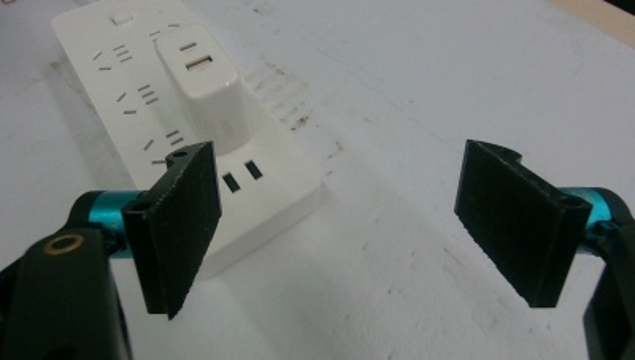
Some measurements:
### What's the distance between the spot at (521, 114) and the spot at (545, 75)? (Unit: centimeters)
5.2 centimetres

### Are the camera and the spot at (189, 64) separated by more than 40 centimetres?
no

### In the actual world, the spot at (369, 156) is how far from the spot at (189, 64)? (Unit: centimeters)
12.6 centimetres

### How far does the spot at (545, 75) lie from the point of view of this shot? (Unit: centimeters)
27.8 centimetres

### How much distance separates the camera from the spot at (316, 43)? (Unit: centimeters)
28.1 centimetres

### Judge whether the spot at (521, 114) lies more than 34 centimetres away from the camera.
no

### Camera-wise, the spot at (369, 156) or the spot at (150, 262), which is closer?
the spot at (150, 262)

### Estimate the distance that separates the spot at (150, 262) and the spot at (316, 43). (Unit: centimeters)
24.8 centimetres

